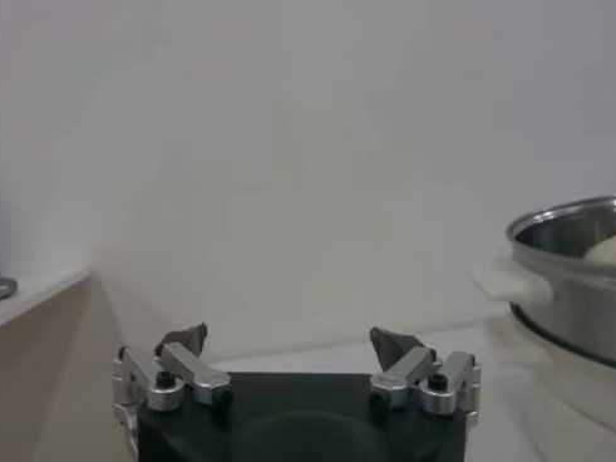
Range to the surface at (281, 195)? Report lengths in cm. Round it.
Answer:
Around 68 centimeters.
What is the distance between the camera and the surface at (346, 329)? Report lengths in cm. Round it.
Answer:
71 centimeters.
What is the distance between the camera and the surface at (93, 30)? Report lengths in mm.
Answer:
I'd estimate 649 millimeters.
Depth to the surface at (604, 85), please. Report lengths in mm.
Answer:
I'd say 652 millimeters.
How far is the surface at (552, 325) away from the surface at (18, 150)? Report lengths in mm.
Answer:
About 810 millimeters, straight-line.
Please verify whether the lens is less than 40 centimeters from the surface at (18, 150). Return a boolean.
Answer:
false
